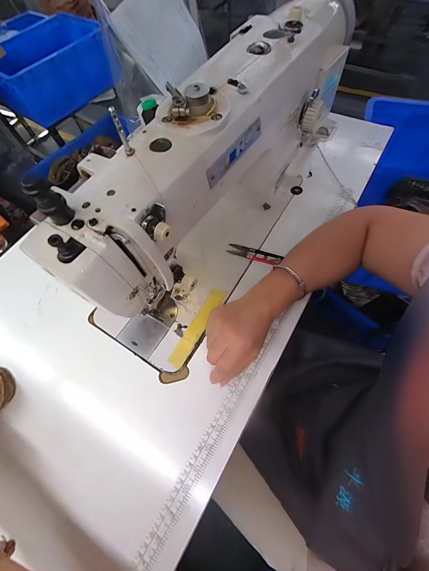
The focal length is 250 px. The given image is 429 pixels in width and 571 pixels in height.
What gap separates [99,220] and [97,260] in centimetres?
3.3

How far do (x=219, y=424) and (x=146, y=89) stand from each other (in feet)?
2.19

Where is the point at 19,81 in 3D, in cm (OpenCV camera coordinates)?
(-72.1, -75.5, 90.9)

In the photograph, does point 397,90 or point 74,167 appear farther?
point 397,90

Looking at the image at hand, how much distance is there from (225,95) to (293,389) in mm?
483

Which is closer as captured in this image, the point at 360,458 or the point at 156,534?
the point at 360,458

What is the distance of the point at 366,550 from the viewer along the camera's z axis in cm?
19.7

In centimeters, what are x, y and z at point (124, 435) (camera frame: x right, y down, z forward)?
(-12.7, 21.3, 34.7)

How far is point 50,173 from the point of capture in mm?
1132

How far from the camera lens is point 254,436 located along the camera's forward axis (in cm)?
44.1

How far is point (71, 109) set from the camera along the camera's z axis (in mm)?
1124

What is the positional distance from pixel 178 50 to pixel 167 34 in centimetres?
3.0

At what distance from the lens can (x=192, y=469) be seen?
30.8 cm

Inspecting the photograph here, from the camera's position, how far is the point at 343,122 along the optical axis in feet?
1.85

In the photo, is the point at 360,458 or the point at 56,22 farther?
the point at 56,22

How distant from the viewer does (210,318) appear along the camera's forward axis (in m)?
0.33

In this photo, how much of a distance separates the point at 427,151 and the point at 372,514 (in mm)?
911

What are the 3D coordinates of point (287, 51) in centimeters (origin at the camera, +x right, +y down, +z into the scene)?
(9.2, -29.4, 30.8)

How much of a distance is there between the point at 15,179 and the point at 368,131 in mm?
1482

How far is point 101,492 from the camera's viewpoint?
306 mm

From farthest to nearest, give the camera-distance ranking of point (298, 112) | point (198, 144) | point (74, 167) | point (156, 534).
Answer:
point (74, 167), point (298, 112), point (156, 534), point (198, 144)

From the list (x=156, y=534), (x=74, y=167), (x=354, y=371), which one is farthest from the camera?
(x=74, y=167)

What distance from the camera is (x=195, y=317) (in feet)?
1.29
